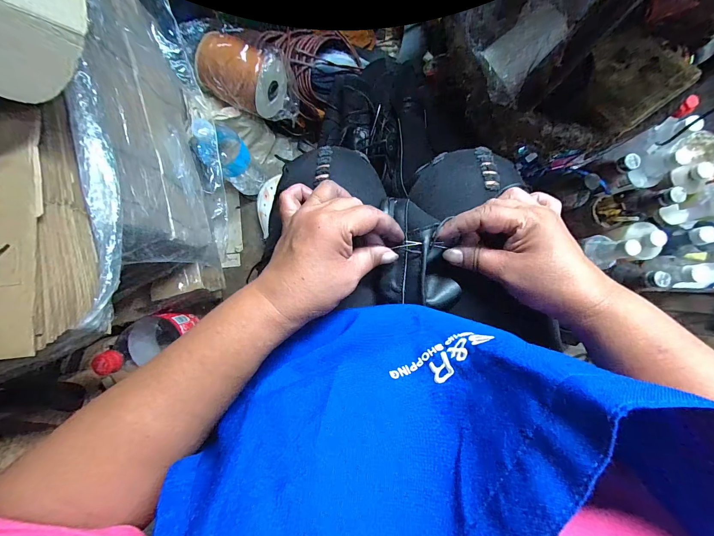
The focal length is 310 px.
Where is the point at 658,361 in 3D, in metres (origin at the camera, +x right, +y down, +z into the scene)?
(0.192, 0.060, 0.198)

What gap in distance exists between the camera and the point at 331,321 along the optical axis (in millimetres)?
259

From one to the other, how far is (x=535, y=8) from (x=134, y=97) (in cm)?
53.1

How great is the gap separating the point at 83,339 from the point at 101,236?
0.328ft

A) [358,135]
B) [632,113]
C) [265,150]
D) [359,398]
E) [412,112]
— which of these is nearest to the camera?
[359,398]

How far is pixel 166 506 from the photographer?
0.16 m

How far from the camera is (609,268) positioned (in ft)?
2.01

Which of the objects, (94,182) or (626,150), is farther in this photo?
(626,150)

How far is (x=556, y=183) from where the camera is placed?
2.078 feet

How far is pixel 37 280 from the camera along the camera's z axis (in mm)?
265

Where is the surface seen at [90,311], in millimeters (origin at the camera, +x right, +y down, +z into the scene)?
(-250, 41, 290)

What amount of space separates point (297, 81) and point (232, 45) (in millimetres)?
134

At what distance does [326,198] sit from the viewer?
259 mm

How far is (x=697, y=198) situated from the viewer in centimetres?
62.7

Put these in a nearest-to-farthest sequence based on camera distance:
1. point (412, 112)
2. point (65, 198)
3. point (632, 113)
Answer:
point (65, 198), point (632, 113), point (412, 112)

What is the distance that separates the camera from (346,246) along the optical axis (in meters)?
0.23

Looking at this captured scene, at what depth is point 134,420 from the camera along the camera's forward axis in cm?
18.7

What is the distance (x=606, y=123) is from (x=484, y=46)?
200 mm

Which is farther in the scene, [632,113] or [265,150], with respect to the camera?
[265,150]

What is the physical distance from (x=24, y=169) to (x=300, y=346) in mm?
288

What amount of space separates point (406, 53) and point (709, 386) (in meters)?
0.79

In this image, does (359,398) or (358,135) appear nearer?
(359,398)

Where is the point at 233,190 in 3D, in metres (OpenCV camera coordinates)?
(-0.285, -0.180, 0.719)
